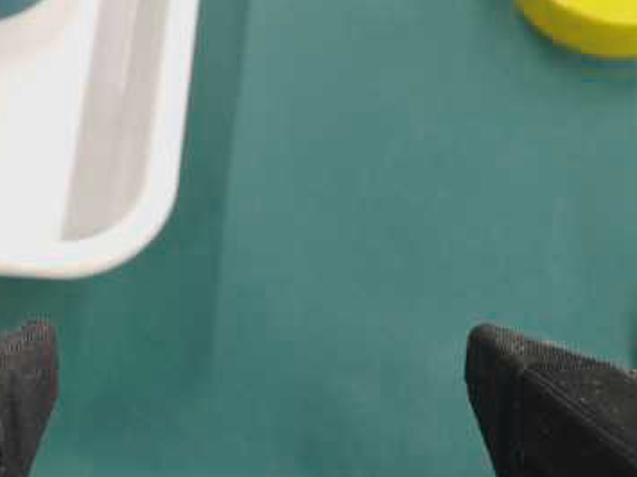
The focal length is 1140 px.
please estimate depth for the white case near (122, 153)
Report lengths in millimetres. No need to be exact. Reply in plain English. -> Along the camera's viewing axis, the white case near (122, 153) is 378 mm out.
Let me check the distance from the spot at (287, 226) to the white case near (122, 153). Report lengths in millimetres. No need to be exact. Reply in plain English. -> The straight-line distance between the spot at (287, 226) and the white case near (122, 153) is 60 mm.
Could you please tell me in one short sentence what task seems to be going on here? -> The open gripper seems to be moving over a tabletop with a few objects on it, but the exact task isn't clear.
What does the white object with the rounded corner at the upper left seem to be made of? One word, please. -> Plastic
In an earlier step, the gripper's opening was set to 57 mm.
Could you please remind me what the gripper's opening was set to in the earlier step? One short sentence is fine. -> The gripper's opening was set to 57 mm.
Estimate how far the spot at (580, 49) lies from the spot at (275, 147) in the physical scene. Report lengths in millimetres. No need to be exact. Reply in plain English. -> Measured in 3D, the distance from the spot at (275, 147) to the spot at (580, 49) is 114 mm.
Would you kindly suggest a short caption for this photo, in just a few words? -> Dark gripper fingers above a teal surface
